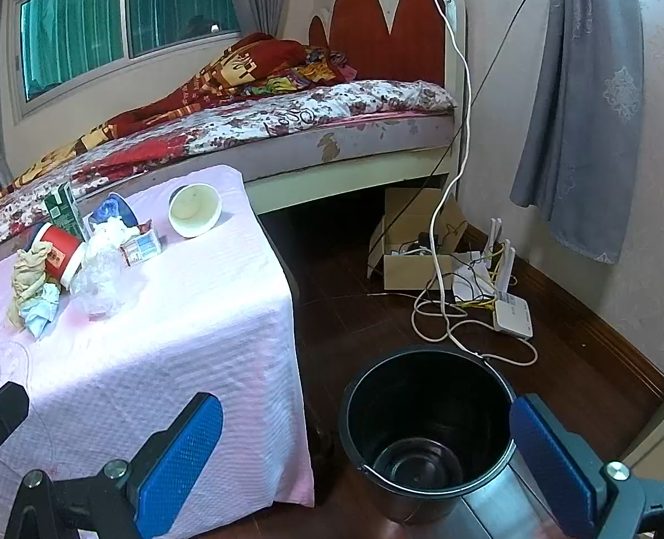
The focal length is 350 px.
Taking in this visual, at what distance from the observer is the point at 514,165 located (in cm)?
87.3

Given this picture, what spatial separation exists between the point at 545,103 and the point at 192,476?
78.6 centimetres

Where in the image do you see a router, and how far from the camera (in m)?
(513, 317), 0.804 m

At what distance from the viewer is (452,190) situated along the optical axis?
3.693ft

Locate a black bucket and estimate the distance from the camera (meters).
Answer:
[426,431], 0.576 meters

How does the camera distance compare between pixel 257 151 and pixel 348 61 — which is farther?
pixel 348 61

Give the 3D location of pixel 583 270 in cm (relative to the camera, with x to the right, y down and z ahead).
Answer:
(65.9, -0.9, 73.3)

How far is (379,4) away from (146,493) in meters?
1.574

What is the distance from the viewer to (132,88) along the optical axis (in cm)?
167.9

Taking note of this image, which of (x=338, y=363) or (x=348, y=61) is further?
(x=348, y=61)

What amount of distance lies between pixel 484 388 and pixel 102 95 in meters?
2.428

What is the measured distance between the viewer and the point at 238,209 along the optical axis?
1.623 ft

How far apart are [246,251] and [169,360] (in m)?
0.149

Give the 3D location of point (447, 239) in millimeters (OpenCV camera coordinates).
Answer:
(345, -94, 994)

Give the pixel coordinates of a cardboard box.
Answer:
(412,247)

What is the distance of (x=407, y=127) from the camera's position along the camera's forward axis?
93.4 centimetres

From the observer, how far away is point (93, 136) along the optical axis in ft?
4.038

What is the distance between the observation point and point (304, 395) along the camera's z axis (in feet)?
2.403

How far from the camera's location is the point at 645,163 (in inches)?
18.84

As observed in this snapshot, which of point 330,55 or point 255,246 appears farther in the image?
point 330,55
